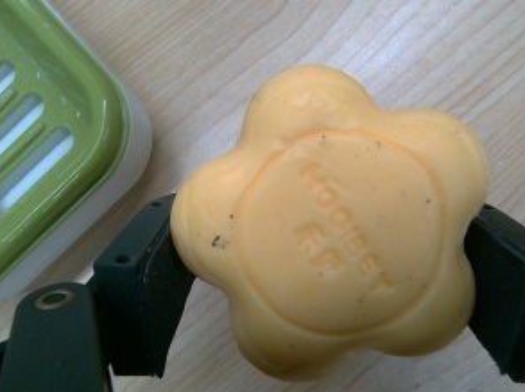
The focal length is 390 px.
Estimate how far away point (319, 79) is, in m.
0.063
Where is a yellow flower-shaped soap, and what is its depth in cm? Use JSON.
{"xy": [321, 219], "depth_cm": 5.9}
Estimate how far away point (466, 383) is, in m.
0.133
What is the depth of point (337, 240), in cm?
5.9
